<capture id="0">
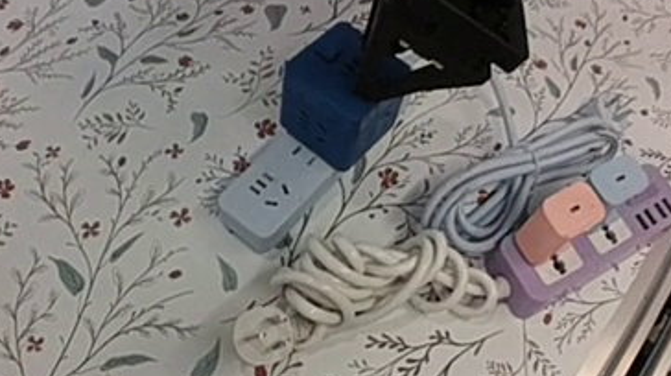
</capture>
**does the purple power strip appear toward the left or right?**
Right.

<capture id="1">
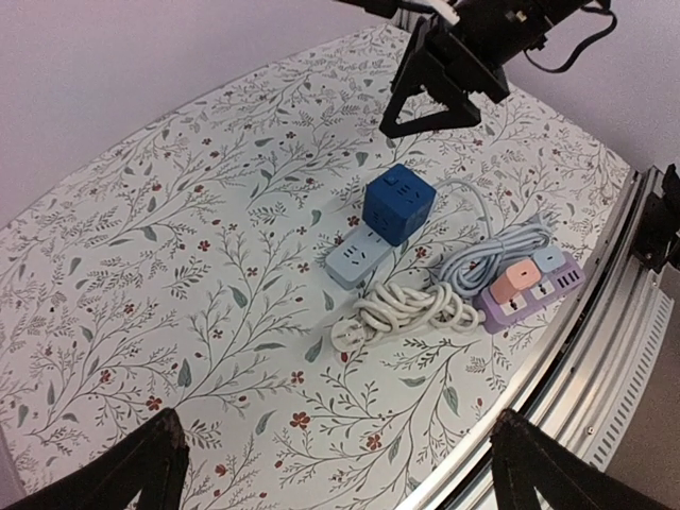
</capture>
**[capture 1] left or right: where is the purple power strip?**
Right.

